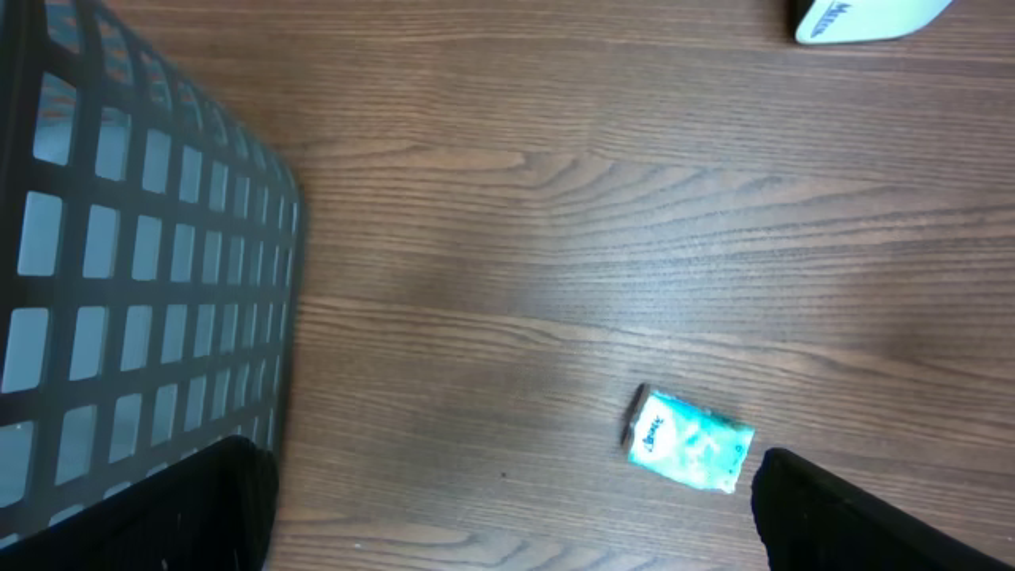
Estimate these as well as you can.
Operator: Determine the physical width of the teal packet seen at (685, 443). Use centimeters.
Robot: 4.9 centimeters
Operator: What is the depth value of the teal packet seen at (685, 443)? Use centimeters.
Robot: 34.3 centimeters
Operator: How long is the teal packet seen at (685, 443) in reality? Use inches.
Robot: 3.0 inches
